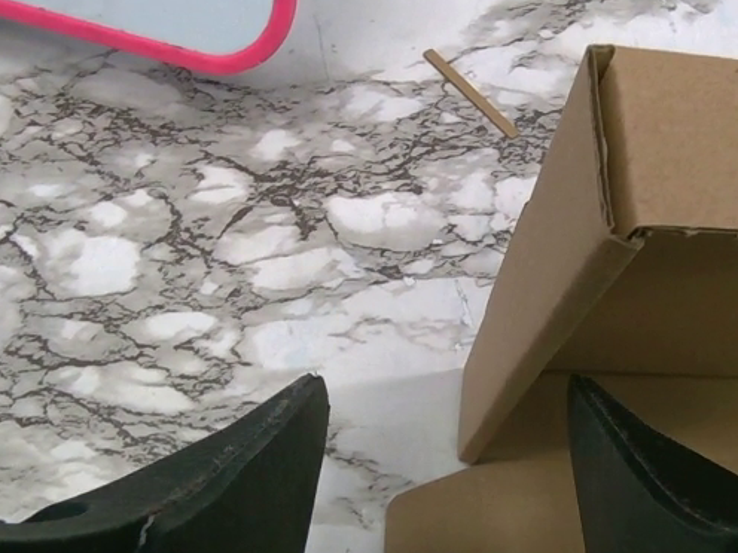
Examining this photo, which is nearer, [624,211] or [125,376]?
[624,211]

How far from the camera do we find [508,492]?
0.177 m

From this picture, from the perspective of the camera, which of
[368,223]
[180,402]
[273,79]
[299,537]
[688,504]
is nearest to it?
[688,504]

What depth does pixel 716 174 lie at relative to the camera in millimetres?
74

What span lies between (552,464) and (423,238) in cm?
8.7

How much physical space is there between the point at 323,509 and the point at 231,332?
0.061 metres

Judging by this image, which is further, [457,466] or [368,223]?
[368,223]

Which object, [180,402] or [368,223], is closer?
[180,402]

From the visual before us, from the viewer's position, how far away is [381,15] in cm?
26.2

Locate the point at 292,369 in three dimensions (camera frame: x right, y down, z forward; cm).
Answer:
(-2.3, 2.9, 20.4)

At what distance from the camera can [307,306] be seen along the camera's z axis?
212mm

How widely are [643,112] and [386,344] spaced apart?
138mm

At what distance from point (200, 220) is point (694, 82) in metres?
0.174

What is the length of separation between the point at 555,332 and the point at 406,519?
0.343 feet

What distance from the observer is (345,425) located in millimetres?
196

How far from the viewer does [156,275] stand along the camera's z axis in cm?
21.7

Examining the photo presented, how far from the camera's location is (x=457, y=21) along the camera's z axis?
261mm

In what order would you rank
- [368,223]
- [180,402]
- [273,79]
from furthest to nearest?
[273,79] → [368,223] → [180,402]

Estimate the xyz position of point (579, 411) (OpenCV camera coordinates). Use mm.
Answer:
(43, 27, 125)

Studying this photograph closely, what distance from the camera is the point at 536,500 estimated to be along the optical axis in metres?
0.174

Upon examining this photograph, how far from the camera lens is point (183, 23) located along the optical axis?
21.0 cm

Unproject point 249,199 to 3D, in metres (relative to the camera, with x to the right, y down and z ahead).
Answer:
(-0.039, -0.025, 0.228)

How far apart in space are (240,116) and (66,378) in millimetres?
104
